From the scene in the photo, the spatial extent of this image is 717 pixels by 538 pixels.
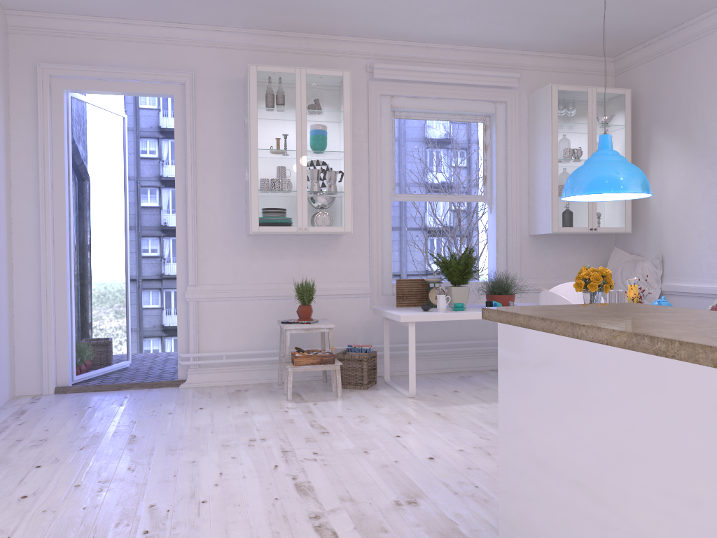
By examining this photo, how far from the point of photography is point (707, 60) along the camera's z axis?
16.2 feet

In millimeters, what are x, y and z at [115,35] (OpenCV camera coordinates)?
(-1924, -1846, 4909)

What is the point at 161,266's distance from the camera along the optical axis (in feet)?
27.0

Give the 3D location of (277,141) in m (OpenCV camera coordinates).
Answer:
(-0.63, -0.99, 4.86)

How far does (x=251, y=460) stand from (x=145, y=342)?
18.0 ft

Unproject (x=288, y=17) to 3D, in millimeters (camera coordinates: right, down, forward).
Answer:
(-552, -1976, 4875)

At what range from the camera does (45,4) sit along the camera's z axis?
4587mm

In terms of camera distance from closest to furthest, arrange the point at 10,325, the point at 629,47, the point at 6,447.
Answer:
1. the point at 6,447
2. the point at 10,325
3. the point at 629,47

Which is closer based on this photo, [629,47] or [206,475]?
[206,475]

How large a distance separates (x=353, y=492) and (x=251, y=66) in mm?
3381

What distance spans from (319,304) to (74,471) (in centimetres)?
263

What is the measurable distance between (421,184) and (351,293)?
1.22m

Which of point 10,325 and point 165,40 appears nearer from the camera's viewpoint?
point 10,325

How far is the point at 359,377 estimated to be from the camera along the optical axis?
490cm

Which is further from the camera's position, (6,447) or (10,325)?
(10,325)

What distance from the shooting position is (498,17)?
16.1 ft

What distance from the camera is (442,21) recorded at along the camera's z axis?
4994 millimetres

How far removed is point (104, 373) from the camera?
220 inches

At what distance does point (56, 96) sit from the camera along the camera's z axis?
192 inches

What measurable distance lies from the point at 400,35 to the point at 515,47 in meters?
1.13

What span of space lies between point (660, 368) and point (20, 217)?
4.73 meters

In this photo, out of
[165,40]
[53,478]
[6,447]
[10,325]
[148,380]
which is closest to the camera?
[53,478]

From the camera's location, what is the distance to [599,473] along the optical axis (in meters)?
1.67
